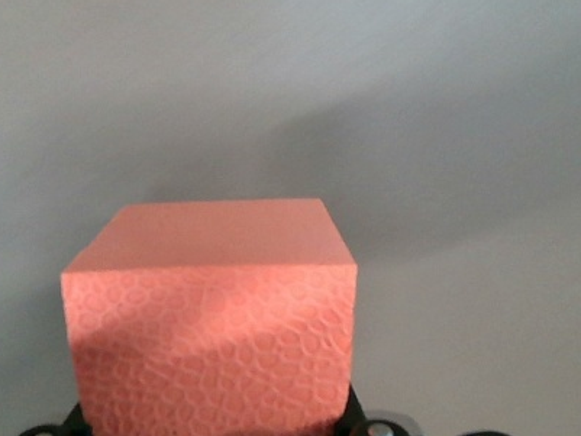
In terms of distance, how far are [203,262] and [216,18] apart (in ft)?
0.471

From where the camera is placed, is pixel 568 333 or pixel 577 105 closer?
pixel 577 105

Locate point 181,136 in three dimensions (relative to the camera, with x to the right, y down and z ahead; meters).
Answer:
(-0.046, -0.034, 0.234)

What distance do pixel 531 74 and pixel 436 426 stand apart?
0.165 meters

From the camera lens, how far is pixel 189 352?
0.115 meters

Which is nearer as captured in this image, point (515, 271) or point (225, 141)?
point (225, 141)

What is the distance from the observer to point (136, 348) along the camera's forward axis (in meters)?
0.114

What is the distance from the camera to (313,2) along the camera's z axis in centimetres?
22.4

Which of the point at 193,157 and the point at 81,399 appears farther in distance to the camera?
the point at 193,157

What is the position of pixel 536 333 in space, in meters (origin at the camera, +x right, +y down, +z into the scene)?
(0.111, 0.052, 0.264)

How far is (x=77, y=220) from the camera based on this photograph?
9.45 inches

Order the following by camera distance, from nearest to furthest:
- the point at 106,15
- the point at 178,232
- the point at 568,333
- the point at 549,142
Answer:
the point at 178,232 < the point at 106,15 < the point at 549,142 < the point at 568,333

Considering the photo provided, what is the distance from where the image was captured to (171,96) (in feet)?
0.753

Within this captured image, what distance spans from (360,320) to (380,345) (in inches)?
0.60

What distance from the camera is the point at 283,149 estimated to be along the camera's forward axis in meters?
0.237

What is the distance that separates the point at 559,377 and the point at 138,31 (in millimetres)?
243

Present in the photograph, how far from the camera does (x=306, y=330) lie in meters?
0.116

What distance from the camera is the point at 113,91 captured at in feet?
0.747

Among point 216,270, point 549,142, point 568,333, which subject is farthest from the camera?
point 568,333

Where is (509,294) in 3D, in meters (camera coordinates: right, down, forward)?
(0.097, 0.034, 0.258)

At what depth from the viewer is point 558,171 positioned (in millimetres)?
246
